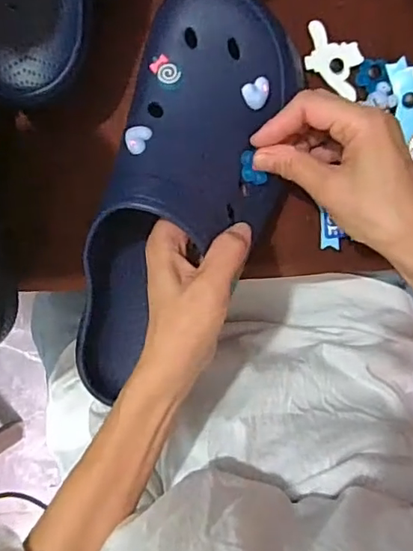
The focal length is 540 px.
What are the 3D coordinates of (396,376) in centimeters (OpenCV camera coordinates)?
(17.5, 9.3, 51.4)

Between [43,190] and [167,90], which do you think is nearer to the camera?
[167,90]

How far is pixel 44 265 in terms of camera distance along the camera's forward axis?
44.7 centimetres

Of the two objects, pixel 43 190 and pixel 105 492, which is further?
pixel 43 190

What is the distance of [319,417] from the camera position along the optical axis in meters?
0.470

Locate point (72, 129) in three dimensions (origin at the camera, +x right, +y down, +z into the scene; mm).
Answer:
(-109, -119, 432)

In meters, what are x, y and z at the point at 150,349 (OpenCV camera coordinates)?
(-0.036, 0.045, 0.342)

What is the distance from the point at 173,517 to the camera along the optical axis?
1.050 feet

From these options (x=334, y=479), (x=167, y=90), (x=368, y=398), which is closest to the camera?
(x=167, y=90)

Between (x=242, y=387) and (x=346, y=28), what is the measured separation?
30.0 centimetres

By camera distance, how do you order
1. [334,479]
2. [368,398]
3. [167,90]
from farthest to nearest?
[368,398]
[334,479]
[167,90]

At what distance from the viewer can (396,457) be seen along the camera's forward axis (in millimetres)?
454

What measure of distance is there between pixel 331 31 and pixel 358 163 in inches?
5.58

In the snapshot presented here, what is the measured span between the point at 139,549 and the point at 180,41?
0.304 metres

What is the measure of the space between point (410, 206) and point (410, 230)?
0.047ft

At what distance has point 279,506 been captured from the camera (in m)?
0.384

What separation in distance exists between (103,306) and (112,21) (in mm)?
219

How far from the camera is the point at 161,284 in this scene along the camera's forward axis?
13.37 inches

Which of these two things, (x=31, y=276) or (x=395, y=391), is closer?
(x=31, y=276)

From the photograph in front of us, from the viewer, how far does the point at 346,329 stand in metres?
0.531

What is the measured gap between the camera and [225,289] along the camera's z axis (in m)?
0.324

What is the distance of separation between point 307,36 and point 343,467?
0.332 m

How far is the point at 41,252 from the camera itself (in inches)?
17.47
